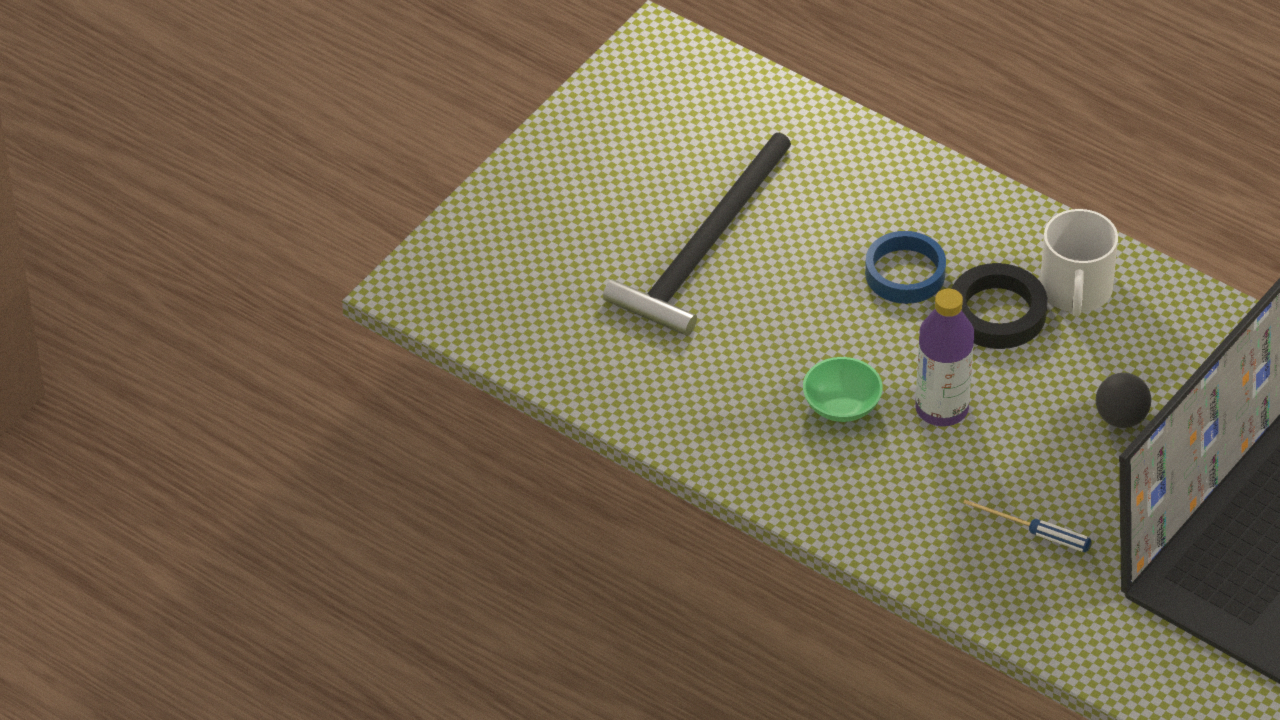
Of the bowl at [842, 388] and the spot at [585, 30], the one with the larger depth is the spot at [585, 30].
Along the camera's viewing axis, the hammer at [697, 247] is 17.5 feet out.
distance from the bowl at [842, 388] to the hammer at [697, 247] is roughly 0.8 feet
Along the camera's viewing axis, the spot at [1268, 553] is 16.5 feet out.
The camera is separated from the spot at [1187, 609] by 16.4 feet.
Looking through the camera, the spot at [1024, 327] is about 17.2 feet away.
